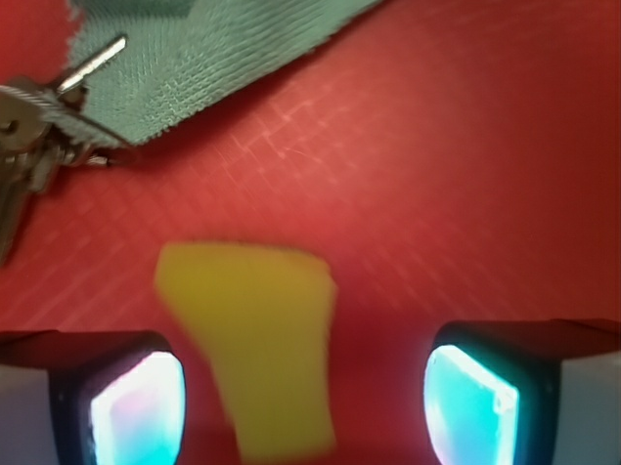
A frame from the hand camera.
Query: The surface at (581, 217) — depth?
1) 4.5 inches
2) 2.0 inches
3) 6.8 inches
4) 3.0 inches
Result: 1
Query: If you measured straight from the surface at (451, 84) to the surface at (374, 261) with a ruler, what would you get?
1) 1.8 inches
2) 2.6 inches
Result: 2
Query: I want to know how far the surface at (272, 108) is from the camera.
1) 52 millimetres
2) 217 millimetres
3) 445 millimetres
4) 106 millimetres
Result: 4
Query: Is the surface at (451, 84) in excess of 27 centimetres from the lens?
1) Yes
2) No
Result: 2
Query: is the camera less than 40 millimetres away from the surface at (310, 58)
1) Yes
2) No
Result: 2
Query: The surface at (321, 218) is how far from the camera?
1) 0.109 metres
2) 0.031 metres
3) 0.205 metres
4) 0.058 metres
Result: 1
